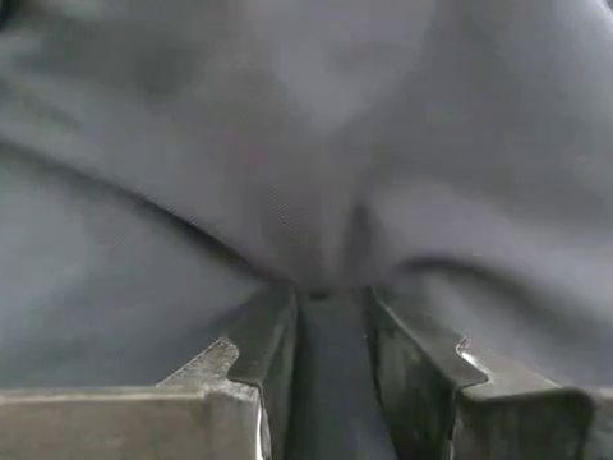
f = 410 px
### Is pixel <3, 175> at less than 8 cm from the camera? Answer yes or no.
no

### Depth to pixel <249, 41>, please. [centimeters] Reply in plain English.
The distance from the camera to pixel <249, 41> is 10.3 cm.

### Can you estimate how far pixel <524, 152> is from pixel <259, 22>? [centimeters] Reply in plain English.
Pixel <259, 22> and pixel <524, 152> sit about 7.5 cm from each other.

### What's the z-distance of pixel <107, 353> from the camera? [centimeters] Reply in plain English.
By my estimate, pixel <107, 353> is 10.5 cm from the camera.

